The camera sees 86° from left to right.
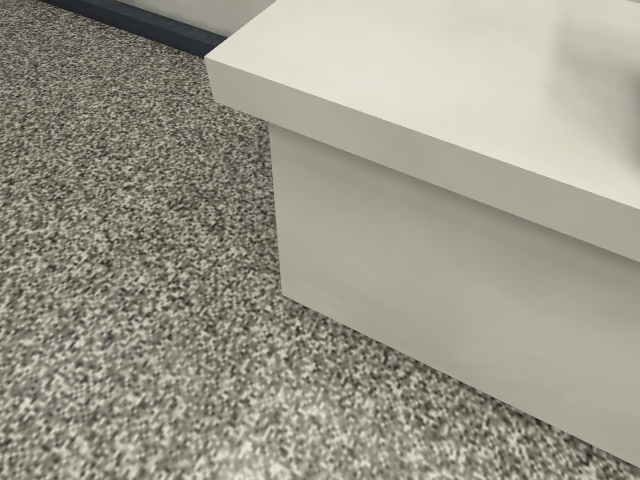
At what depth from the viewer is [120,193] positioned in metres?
1.264

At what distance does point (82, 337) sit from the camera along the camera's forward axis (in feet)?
3.204

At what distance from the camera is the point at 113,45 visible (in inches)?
70.25

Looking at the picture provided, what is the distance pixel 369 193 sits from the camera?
20.93 inches

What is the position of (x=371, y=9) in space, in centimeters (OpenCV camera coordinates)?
(7.5, -33.4, 49.7)

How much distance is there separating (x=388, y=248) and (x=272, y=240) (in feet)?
2.108

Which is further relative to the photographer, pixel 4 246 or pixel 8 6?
pixel 8 6

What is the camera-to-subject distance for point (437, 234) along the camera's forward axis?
534 mm

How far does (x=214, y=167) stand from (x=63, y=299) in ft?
2.208

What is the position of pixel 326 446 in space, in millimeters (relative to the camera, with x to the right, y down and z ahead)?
(16, 524, 868)

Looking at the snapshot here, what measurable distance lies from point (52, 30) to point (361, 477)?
2.491 meters

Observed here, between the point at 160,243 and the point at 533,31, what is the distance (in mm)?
1122

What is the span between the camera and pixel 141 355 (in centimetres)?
96.0

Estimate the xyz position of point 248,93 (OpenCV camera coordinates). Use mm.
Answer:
(-87, -179, 418)

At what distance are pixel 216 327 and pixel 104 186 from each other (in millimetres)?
725

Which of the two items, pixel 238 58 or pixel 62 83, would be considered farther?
pixel 62 83

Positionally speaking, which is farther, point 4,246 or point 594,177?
point 4,246

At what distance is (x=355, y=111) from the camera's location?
37.0 cm

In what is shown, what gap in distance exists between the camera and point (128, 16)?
177.8cm

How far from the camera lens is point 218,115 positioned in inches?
60.39

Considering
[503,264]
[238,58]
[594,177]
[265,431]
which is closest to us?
[594,177]

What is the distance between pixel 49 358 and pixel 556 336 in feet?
3.991

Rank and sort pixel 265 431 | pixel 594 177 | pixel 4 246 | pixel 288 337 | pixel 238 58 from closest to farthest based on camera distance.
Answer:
pixel 594 177
pixel 238 58
pixel 265 431
pixel 288 337
pixel 4 246
